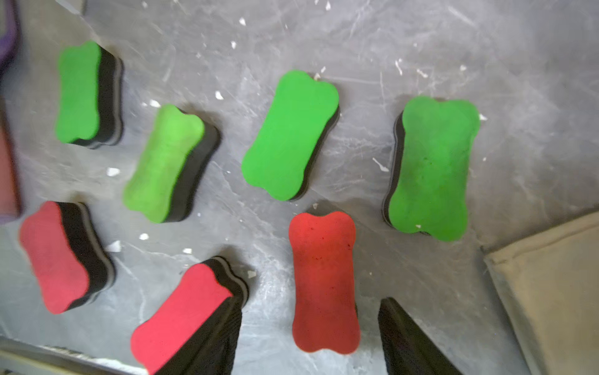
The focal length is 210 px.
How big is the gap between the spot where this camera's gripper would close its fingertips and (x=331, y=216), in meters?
0.046

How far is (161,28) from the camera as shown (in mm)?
171

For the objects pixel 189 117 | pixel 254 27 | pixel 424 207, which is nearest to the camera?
pixel 424 207

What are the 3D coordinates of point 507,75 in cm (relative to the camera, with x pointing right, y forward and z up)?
(12.5, 13.0, 6.6)

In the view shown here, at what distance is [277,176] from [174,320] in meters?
0.103

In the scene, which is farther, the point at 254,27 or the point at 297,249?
the point at 254,27

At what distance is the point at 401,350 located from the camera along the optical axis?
0.240ft

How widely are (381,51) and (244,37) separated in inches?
3.97

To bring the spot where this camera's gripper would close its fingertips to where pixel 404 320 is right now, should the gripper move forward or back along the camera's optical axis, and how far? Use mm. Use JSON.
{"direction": "back", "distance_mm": 17}

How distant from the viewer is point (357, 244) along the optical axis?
0.135 metres

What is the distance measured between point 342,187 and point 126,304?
7.00 inches

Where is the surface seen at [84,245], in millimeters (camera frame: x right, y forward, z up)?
(-161, 152, -38)

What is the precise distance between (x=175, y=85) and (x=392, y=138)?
16.7 centimetres

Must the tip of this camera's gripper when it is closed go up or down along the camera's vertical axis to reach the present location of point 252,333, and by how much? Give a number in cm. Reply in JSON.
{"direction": "down", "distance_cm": 3.9}

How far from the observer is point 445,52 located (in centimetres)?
13.6

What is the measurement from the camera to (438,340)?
12.4 centimetres

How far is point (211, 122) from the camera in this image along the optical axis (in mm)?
157

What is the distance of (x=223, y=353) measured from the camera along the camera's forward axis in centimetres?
8.1

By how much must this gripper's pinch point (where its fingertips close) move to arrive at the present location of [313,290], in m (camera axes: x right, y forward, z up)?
(0.003, 0.022, -0.002)

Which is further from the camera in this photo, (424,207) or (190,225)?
(190,225)

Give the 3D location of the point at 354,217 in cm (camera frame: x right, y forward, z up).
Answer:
(3.2, 13.6, -1.7)

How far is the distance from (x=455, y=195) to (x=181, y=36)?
220 mm

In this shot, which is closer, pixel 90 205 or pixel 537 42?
pixel 537 42

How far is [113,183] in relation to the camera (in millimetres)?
166

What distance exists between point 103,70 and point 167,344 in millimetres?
187

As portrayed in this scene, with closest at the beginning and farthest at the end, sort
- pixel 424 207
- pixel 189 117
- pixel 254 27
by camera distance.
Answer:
pixel 424 207
pixel 189 117
pixel 254 27

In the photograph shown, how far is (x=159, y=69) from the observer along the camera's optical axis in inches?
6.63
